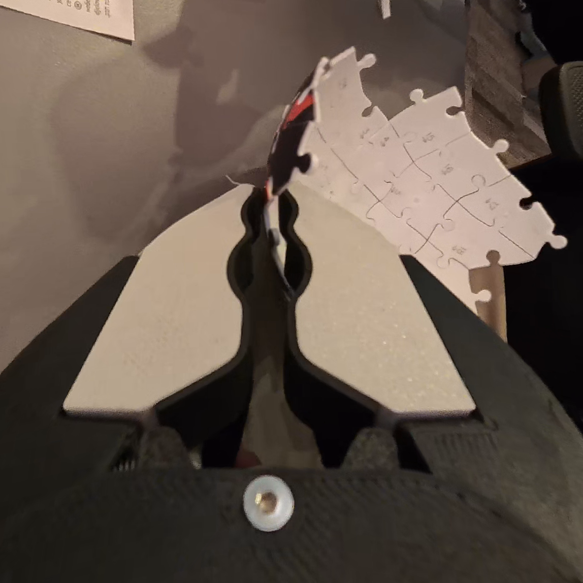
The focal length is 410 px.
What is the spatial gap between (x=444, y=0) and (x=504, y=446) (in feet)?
1.083

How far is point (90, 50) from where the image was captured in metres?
0.126

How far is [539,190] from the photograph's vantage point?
0.367 metres

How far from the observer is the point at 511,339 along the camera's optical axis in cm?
28.7

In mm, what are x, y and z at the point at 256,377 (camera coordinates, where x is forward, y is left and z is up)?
(165, 14, -31)

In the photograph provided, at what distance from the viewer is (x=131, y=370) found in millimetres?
71

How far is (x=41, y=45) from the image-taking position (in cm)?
11.7

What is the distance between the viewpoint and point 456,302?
0.280 feet

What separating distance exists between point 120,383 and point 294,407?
31 millimetres

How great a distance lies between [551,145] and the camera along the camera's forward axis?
24.7 centimetres

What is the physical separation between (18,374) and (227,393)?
0.035 m

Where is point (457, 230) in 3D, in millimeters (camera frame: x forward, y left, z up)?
(181, -72, 28)

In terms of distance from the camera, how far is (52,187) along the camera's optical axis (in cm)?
12.0

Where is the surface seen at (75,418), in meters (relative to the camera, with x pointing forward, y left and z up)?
(0.065, 0.033, -0.018)

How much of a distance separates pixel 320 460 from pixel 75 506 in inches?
5.58

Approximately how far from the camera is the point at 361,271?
0.297 feet
